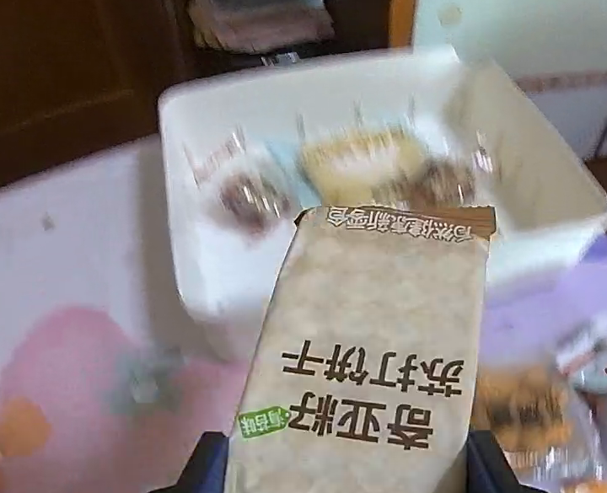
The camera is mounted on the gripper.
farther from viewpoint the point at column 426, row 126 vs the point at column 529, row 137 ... The point at column 426, row 126
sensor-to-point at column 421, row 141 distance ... 0.476 m
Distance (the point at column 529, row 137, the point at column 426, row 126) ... 0.128 m
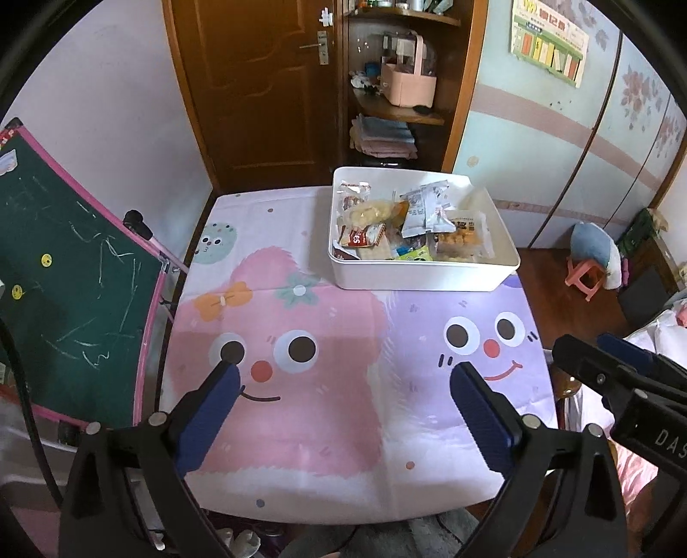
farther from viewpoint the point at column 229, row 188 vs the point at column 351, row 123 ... The point at column 229, row 188
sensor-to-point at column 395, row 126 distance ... 1.123 m
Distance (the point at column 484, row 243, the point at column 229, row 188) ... 1.649 m
